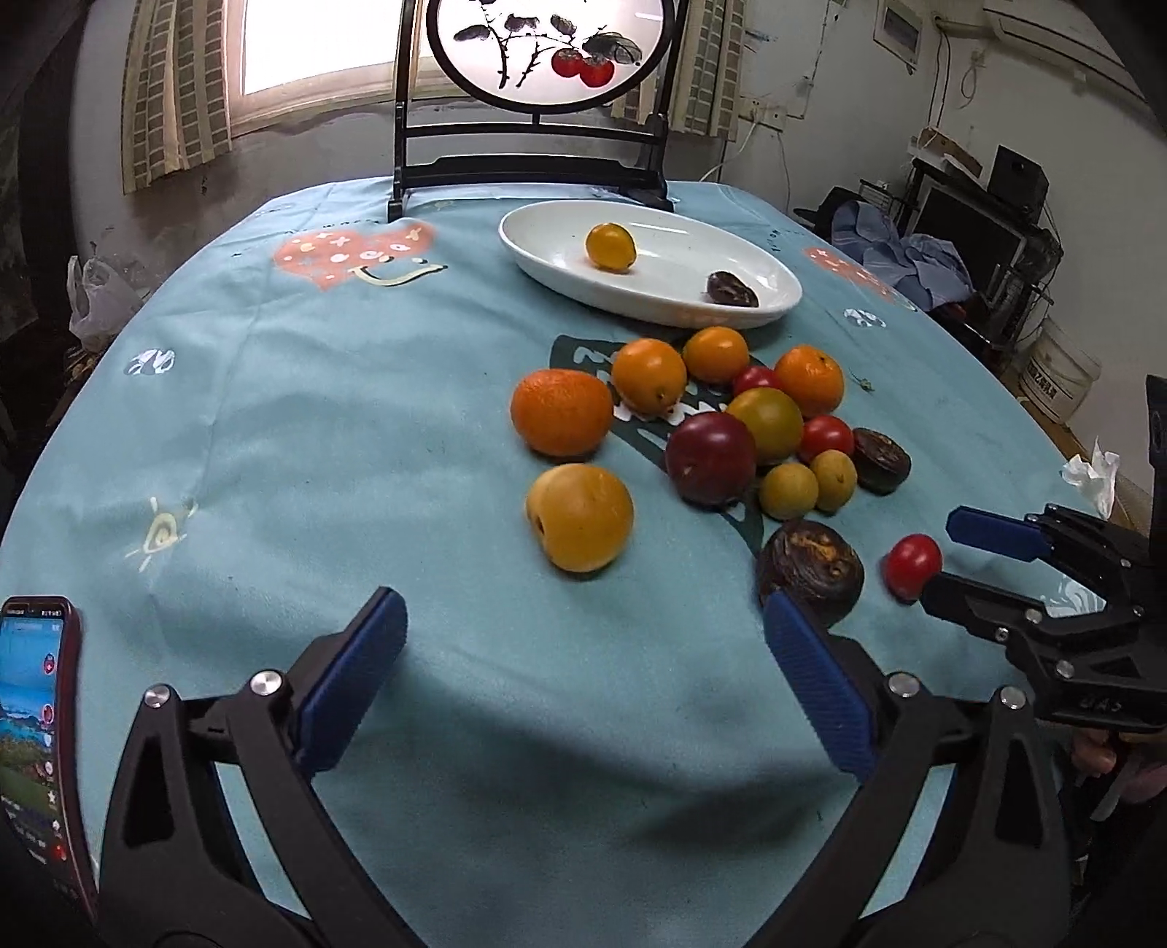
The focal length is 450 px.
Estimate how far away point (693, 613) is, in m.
0.15
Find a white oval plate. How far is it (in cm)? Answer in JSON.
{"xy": [678, 251], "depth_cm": 40.7}
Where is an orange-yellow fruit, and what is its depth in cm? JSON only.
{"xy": [561, 409], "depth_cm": 18.1}
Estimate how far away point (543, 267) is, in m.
0.27
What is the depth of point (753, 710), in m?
0.13
